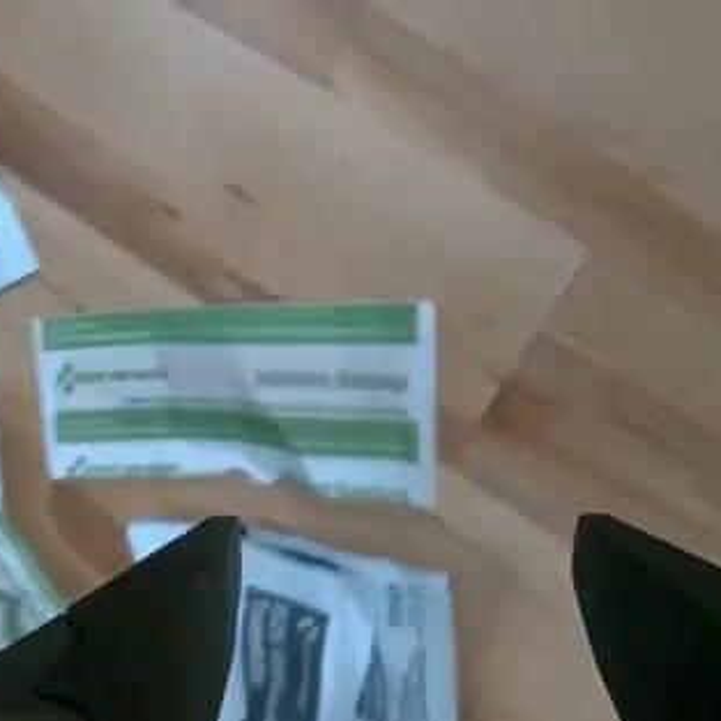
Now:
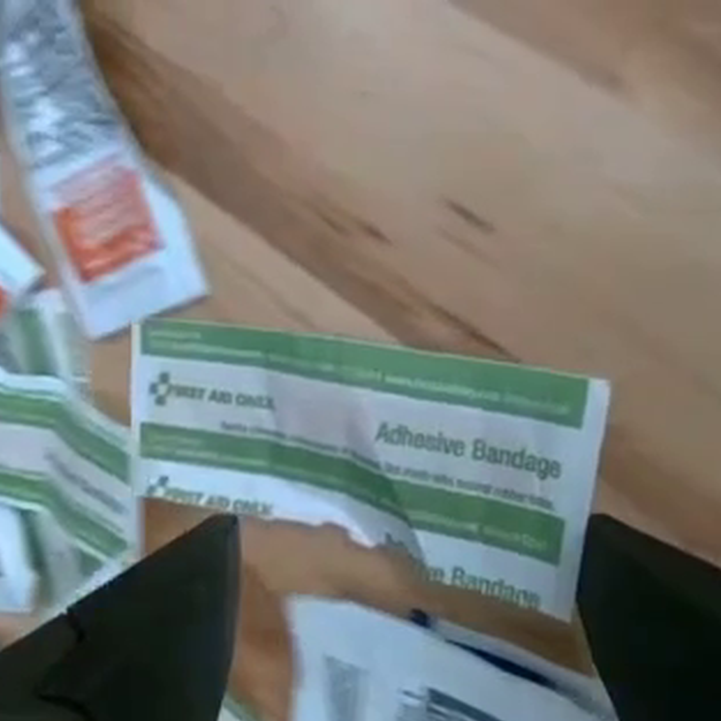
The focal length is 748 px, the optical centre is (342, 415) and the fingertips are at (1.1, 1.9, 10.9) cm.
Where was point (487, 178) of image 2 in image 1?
[253, 162]
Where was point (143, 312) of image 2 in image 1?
out of view
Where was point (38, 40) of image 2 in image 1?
out of view
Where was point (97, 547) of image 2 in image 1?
out of view
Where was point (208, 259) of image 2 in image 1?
[36, 239]
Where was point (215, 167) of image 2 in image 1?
[36, 159]
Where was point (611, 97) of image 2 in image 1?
[328, 94]
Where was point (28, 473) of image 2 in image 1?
out of view
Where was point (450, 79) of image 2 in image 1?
[213, 87]
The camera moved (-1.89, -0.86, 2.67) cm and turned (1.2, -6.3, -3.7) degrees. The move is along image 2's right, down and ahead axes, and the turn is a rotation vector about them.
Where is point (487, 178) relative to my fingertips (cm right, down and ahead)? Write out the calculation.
Match in image 1: (253, 162)
Lens distortion: small
Corrected for the turn = (253, 162) rotated by (-1.2, 6.3, 3.7) degrees = (352, 178)
Disparity in x = 352 - 487 = -135 px
Pixels from centre = 352 - 342 = 10 px
Depth = (focal length · move right - pixels from centre · move ahead) / disparity = (748 · (-1.89) - 10 · 2.67) / (-135) = (-1413.72 - 26.7) / (-135) = -1440.42 / (-135) = 10.7 cm
Right of the camera = (x - centre x) · depth / focal length = (487 - 342) · 10.7 / 748 = 2.1 cm
Down from the camera = (y - centre y) · depth / focal length = (178 - 415) · 10.7 / 748 = -3.4 cm
Offset = (right, down, depth) - fingertips = (2.1, -3.4, 10.7) - (1.1, 1.9, 10.9) = (1.0, -5.3, -0.2) cm
Between the fingers? no
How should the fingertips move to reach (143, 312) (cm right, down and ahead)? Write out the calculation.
Match in image 1: out of view, so can't triangulate
Depth by eye ≈ 13.8 cm
Right of the camera = (x - centre x) · depth / focal length = (143 - 342) · 13.8 / 748 = -3.7 cm
Down from the camera = (y - centre y) · depth / focal length = (312 - 415) · 13.8 / 748 = -1.9 cm
Offset = (right, down, depth) - fingertips = (-3.7, -1.9, 13.8) - (1.1, 1.9, 10.9) = (-4.8, -3.8, 2.9) cm
Between the fingers? no
